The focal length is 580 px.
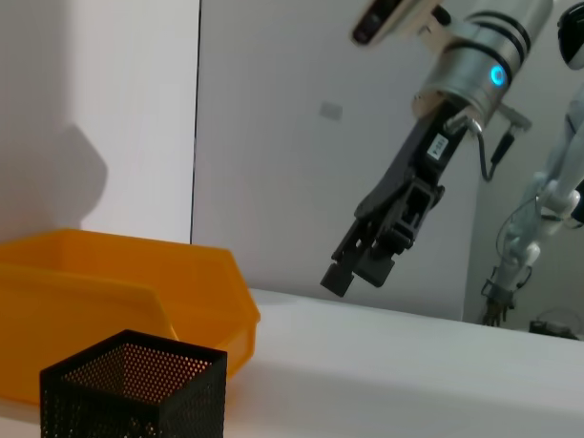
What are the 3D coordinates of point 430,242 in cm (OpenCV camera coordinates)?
(19.0, 3.3, 79.8)

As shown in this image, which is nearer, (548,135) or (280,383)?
(280,383)

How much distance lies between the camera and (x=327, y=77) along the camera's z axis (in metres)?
0.80

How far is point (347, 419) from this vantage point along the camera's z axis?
19.12 inches

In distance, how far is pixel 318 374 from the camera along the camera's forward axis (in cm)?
56.7

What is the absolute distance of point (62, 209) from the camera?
0.60m

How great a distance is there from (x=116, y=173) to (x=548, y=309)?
1.88 m

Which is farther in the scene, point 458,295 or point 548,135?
point 548,135

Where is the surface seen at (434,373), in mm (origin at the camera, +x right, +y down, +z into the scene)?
(144, 156, 588)

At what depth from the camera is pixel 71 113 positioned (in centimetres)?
59.3

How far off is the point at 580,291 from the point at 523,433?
1825 millimetres

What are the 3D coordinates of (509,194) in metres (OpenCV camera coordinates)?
(0.795, -0.091, 2.147)

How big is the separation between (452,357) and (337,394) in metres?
0.17

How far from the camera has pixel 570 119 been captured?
188.7cm

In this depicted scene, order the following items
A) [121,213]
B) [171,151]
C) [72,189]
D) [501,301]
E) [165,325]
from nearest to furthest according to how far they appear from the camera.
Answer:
1. [165,325]
2. [72,189]
3. [121,213]
4. [171,151]
5. [501,301]

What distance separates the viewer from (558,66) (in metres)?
2.05

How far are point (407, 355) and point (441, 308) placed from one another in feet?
0.65

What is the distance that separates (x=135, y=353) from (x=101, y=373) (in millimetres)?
25

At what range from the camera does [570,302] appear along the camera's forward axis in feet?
6.92

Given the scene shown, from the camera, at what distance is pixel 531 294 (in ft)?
7.01

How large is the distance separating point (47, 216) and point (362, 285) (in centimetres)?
43.5

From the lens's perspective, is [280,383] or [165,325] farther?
[280,383]

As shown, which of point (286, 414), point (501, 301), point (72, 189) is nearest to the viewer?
point (286, 414)
